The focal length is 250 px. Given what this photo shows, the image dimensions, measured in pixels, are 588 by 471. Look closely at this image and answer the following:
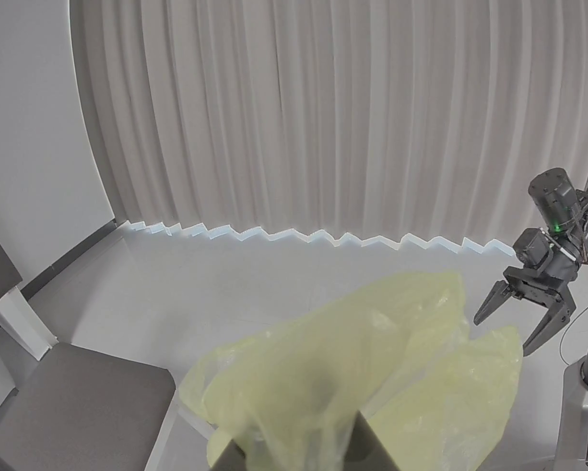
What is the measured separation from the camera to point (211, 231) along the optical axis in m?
1.73

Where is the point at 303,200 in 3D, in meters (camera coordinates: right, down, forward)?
(0.059, -0.204, 1.461)

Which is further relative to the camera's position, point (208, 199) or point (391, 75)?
point (208, 199)

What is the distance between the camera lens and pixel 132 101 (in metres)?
1.32

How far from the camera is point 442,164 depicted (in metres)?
1.15

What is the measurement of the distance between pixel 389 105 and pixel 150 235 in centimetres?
185.5

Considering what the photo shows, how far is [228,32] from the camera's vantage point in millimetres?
1076

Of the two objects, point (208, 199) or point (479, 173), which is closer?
point (479, 173)

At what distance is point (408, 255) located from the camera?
53.76 inches

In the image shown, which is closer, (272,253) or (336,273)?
(336,273)

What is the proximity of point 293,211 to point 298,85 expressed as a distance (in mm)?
732

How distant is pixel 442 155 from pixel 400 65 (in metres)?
0.49

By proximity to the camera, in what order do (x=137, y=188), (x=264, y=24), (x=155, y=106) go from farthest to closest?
(x=137, y=188) > (x=155, y=106) > (x=264, y=24)

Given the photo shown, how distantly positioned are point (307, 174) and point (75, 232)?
1750 millimetres

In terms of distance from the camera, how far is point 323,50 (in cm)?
105.2

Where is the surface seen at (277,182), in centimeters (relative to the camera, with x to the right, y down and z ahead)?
(-9.5, -31.1, 145.0)

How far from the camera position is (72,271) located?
139.3cm

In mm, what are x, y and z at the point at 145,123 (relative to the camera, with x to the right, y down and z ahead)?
(-968, -728, 1384)

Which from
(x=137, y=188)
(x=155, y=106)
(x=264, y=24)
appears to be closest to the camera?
(x=264, y=24)

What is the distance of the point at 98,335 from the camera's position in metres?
0.94

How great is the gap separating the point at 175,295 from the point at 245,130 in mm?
988

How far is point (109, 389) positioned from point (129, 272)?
1.24 meters

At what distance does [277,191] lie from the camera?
4.848 ft
